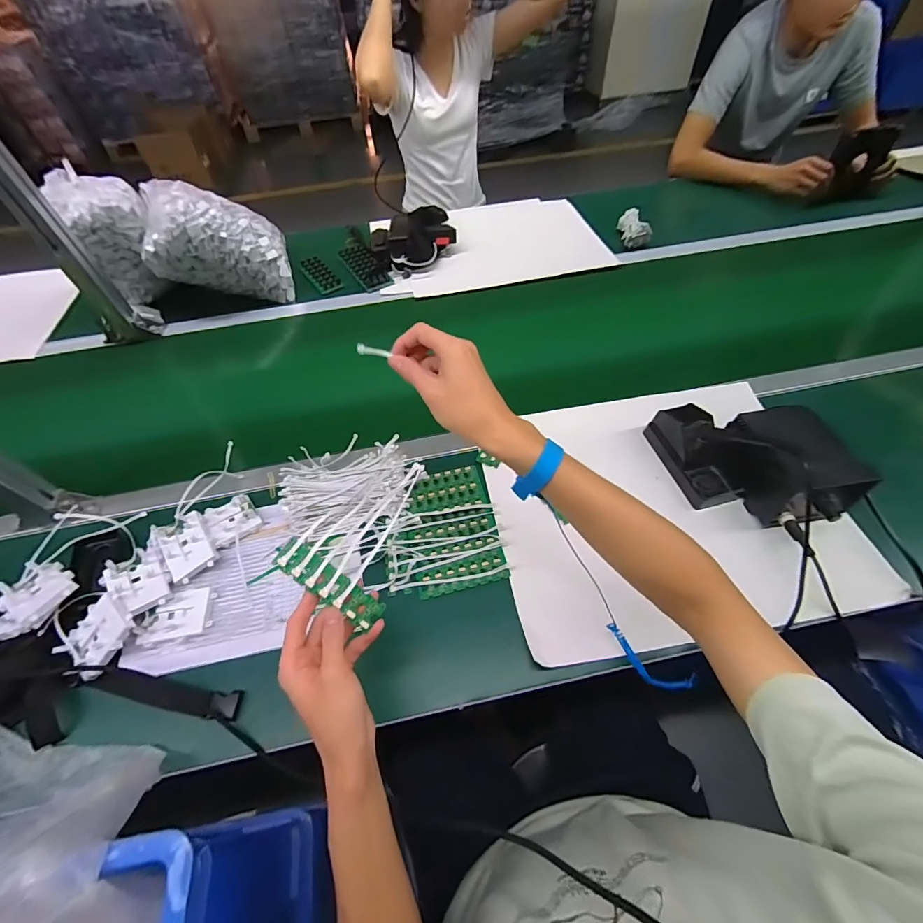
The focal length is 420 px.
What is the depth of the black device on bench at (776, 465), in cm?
60.5
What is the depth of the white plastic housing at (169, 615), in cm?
54.3
